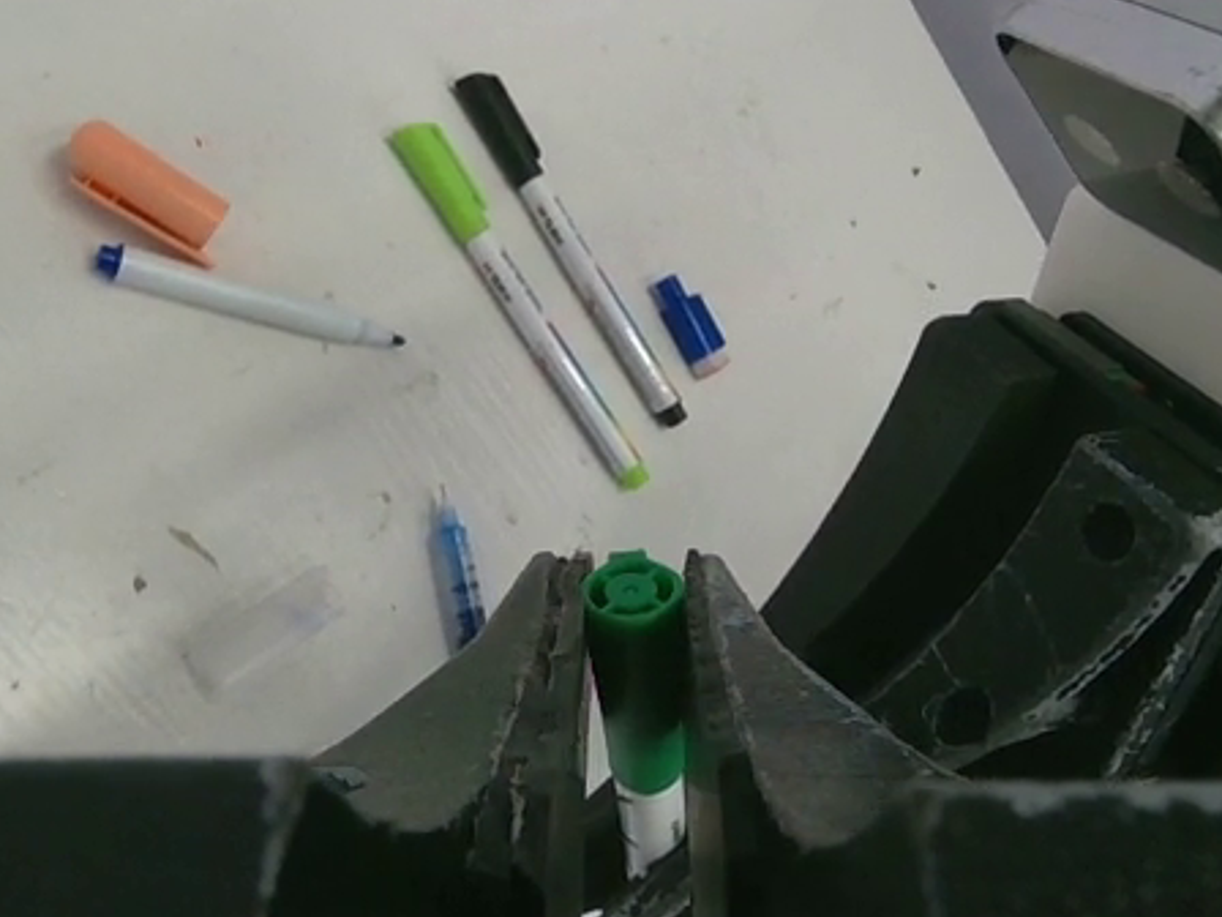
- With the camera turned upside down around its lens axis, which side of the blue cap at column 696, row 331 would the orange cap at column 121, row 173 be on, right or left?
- Right
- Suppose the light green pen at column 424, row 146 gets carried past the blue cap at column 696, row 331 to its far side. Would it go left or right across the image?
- Right
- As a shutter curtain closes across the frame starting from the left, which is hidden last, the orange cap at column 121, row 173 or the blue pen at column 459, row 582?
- The blue pen
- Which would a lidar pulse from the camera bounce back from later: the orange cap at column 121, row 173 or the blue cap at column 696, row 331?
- The blue cap
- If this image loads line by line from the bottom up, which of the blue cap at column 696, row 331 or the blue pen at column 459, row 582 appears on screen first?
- The blue pen
